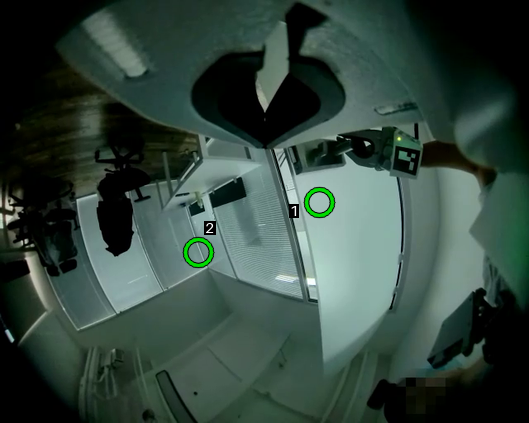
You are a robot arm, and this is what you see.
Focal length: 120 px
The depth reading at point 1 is 0.9 m.
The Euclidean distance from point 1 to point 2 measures 2.8 m.
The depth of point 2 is 2.6 m.
